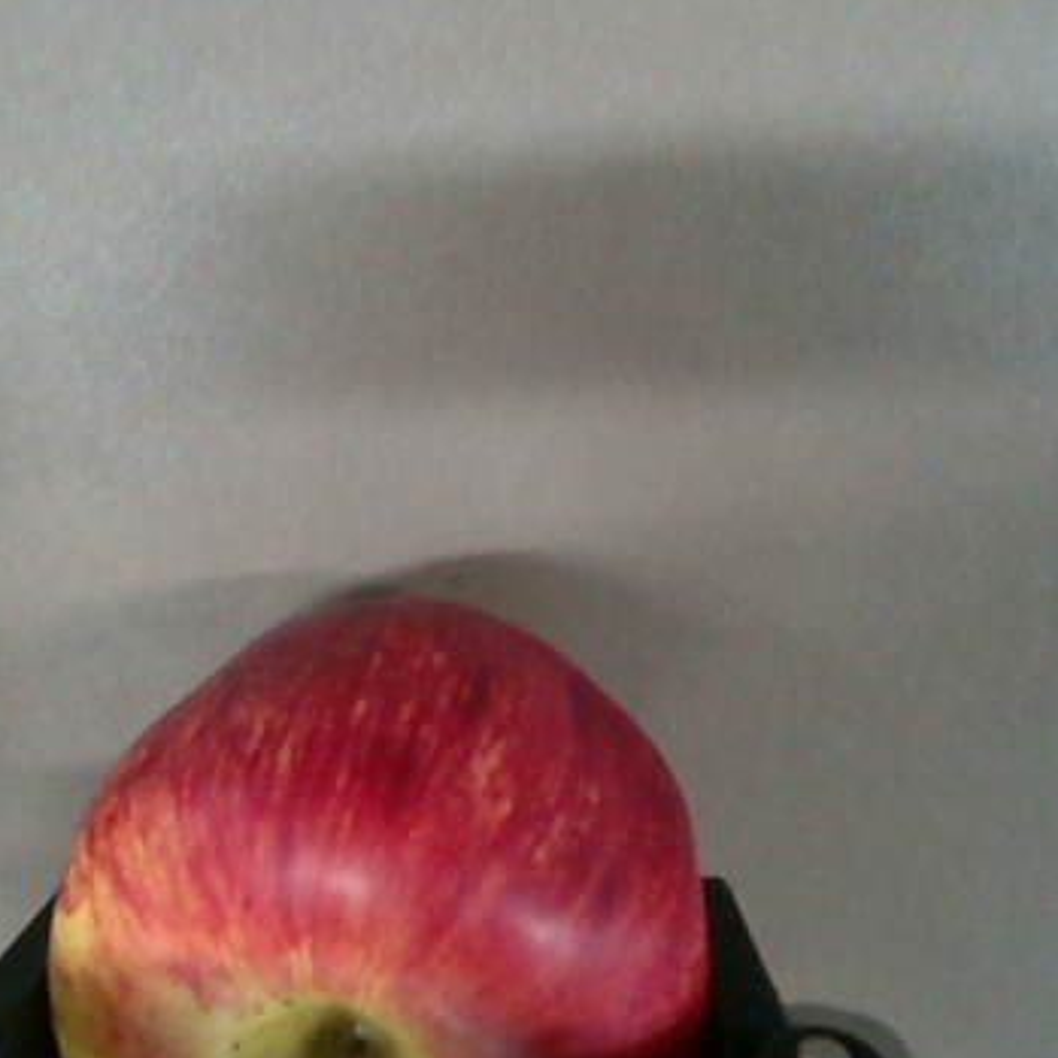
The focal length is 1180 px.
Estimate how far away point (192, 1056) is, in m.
0.12
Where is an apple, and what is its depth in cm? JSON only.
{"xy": [380, 938], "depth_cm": 10.9}
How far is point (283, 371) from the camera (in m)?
0.16
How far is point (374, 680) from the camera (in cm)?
12.4
